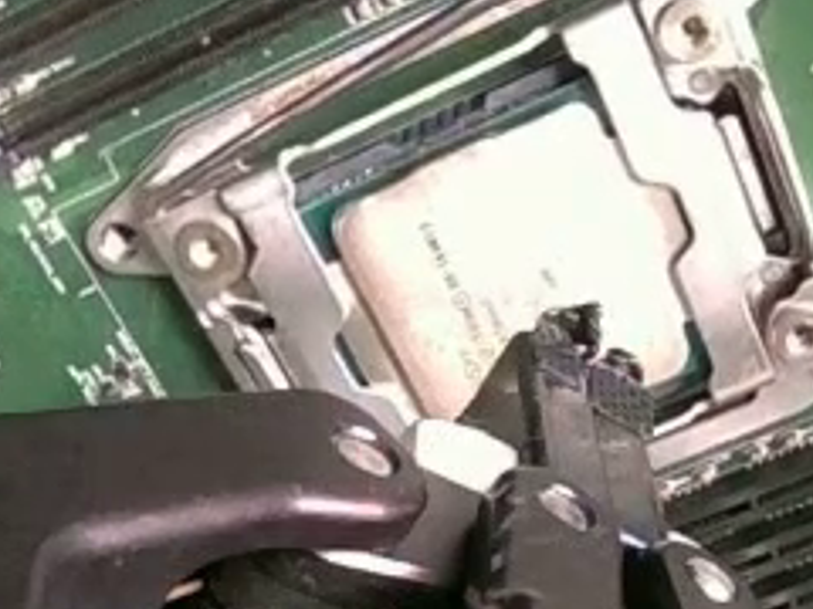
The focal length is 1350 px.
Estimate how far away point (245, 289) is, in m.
0.188
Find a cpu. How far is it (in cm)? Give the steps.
Pixel: (492, 245)
Opposite edges: (382, 338), (680, 215)
Apparent span = sqrt((680 - 382)**2 + (338 - 215)**2) = 322 px
Physical span ~ 4.4 cm
Depth = focal length * physical span / apparent span = 1350 * 4.4 / 322 = 18.4 cm
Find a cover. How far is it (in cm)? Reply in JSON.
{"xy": [685, 38], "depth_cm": 17.1}
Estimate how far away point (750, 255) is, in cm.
18.3
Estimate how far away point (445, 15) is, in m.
0.173
